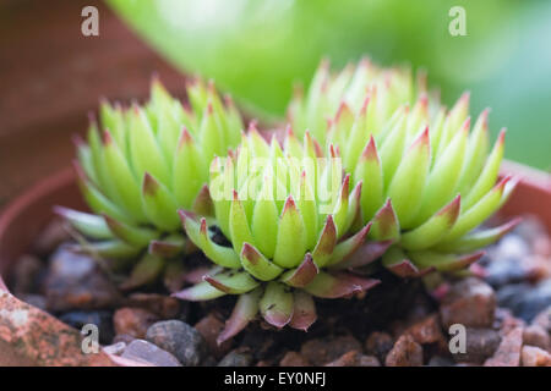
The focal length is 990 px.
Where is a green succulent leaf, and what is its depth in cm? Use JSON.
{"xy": [290, 236], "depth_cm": 17.8}
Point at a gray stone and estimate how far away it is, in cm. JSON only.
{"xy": [179, 341], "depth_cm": 19.1}
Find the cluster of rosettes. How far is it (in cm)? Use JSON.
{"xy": [290, 192], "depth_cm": 18.1}
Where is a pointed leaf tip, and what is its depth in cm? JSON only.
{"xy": [301, 273], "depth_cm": 17.9}
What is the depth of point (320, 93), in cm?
21.9
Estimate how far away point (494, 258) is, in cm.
23.6
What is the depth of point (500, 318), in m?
0.210
